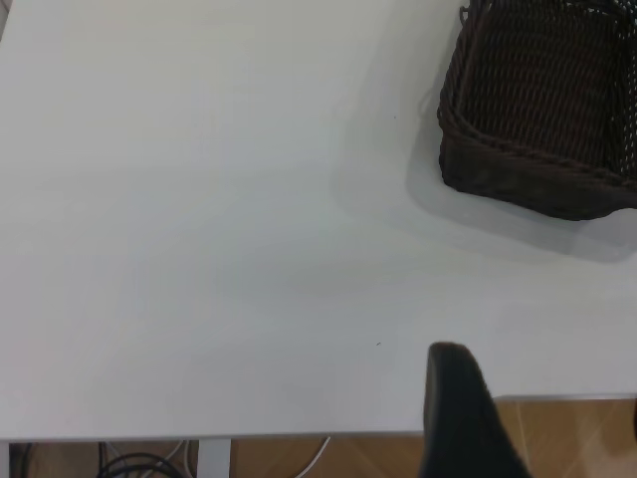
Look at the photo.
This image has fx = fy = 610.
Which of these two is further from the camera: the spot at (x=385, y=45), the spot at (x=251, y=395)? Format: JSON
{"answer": "spot at (x=385, y=45)"}
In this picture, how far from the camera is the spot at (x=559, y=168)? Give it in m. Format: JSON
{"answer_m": 0.43}
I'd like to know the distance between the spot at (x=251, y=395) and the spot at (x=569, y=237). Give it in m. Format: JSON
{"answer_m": 0.29}
